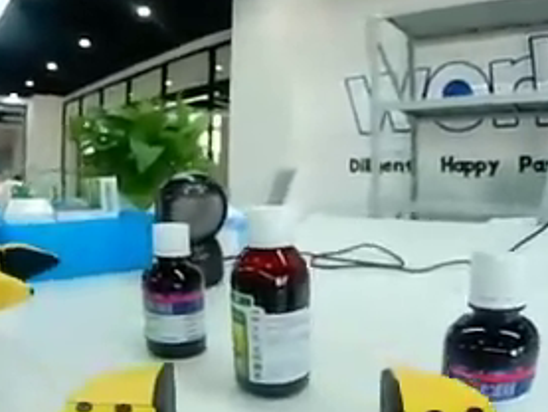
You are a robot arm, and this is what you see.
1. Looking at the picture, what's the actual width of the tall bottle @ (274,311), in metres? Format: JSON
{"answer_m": 0.046}
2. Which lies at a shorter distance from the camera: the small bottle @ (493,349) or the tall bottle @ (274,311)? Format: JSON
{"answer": "small bottle"}
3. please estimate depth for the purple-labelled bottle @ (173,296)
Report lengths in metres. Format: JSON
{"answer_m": 0.281}
